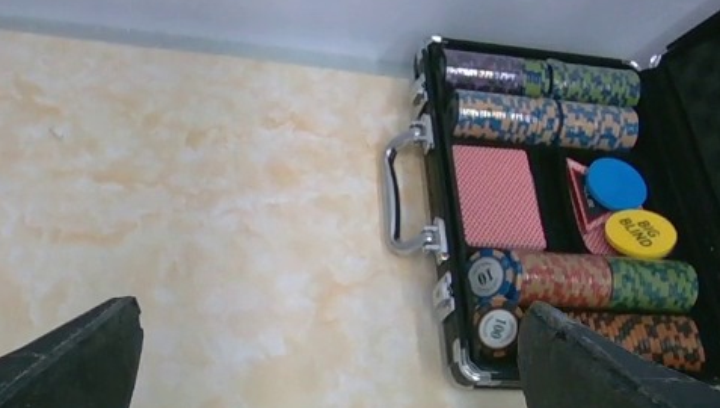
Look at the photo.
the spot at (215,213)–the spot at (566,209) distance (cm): 27.4
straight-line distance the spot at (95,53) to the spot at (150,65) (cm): 4.6
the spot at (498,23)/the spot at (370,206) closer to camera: spot at (370,206)
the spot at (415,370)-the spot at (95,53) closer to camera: spot at (415,370)
